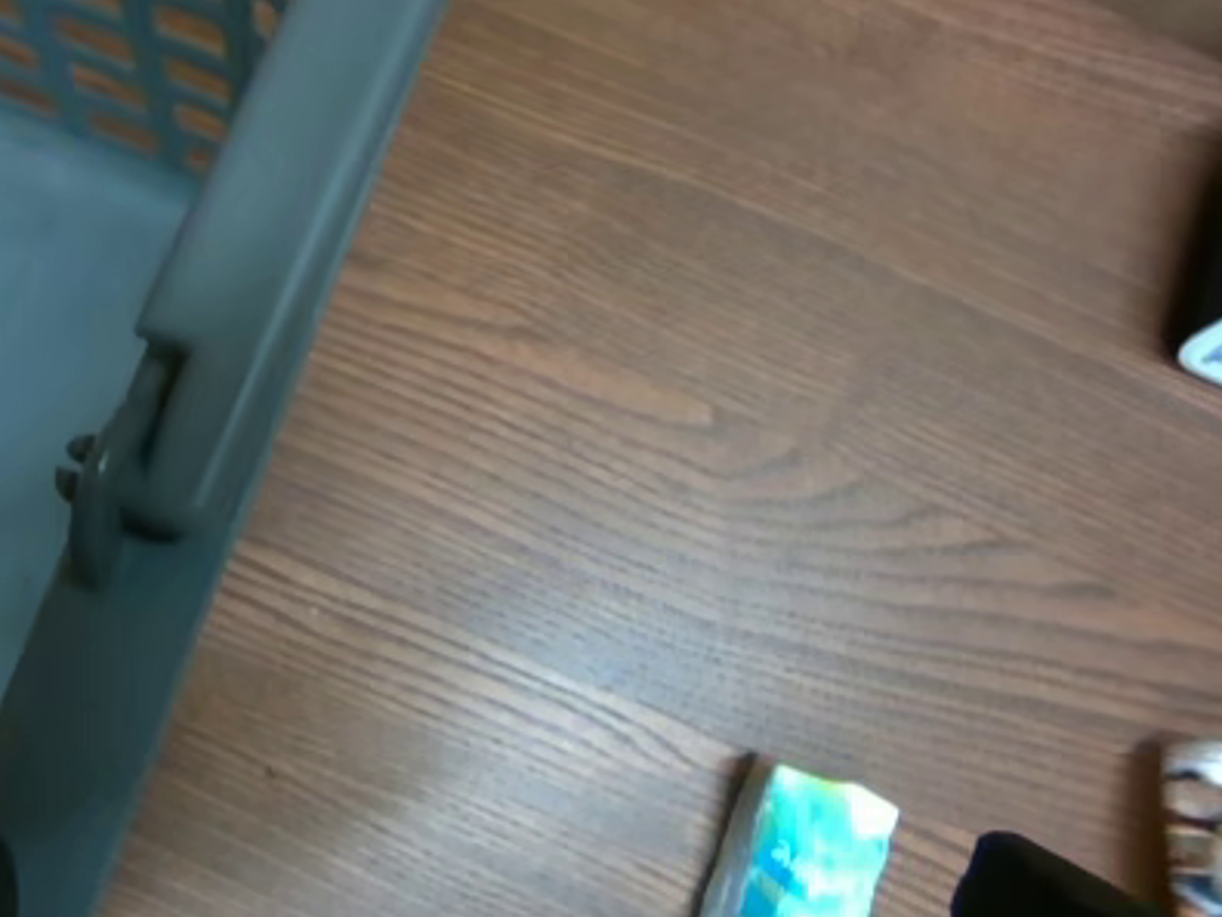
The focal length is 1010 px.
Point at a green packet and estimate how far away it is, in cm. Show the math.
Position in the image: (800, 859)
Edges: (718, 858), (872, 901)
Apparent size = √((872 − 718)² + (901 − 858)²) = 160 px
Actual size ≈ 5.5 cm
Distance from the camera = focal length × actual size / apparent size = 1010 × 5.5 / 160 = 34.7 cm
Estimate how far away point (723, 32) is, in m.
0.431
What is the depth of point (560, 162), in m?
0.413
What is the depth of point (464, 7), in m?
0.418
